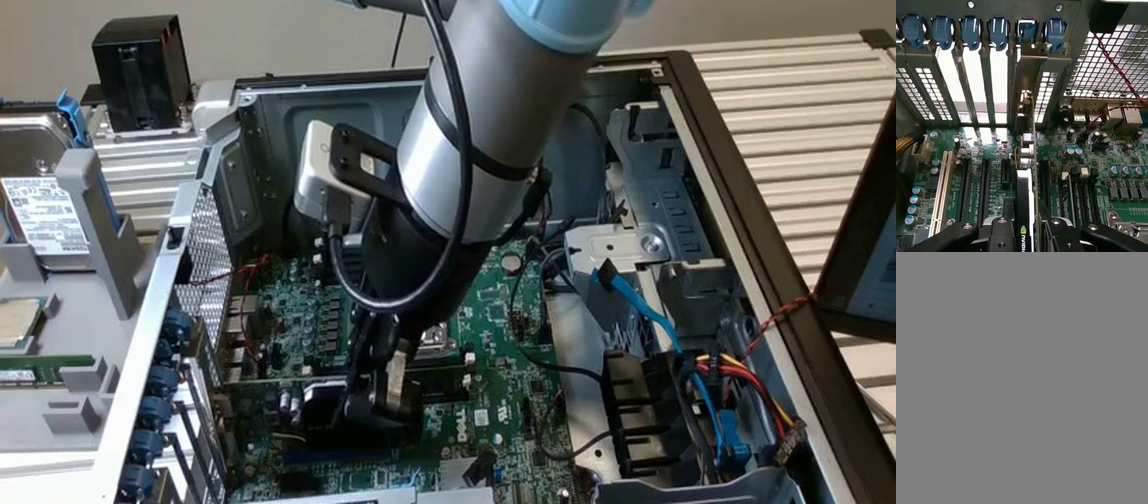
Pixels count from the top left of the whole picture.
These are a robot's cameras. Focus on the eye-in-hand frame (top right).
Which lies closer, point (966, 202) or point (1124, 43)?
point (1124, 43)

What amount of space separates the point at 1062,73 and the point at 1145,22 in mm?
64

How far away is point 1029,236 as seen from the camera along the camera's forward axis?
12.5cm

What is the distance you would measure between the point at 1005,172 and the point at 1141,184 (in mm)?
145

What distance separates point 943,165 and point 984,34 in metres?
0.133

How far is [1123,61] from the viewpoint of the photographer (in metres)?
0.185

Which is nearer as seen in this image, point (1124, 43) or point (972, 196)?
point (1124, 43)

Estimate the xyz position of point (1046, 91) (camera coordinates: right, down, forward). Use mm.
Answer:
(21, -31, 188)

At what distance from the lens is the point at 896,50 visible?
5.79 inches

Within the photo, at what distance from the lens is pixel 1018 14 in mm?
137

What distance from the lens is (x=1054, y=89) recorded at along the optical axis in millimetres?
187

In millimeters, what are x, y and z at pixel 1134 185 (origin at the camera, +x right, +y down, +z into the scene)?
(119, 63, 224)

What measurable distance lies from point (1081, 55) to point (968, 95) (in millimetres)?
107

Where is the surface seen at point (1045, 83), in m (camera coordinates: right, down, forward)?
(0.020, -0.036, 0.178)

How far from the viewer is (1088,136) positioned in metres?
0.249

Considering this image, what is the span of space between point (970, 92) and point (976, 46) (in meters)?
0.052

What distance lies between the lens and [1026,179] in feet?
0.488

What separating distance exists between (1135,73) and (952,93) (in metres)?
0.172

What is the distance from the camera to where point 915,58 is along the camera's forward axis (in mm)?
150

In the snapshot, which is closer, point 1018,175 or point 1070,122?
point 1018,175

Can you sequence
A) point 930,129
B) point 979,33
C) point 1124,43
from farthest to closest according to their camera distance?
point 930,129 > point 1124,43 > point 979,33

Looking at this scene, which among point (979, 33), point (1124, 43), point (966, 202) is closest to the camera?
point (979, 33)

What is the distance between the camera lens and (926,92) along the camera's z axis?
186 mm
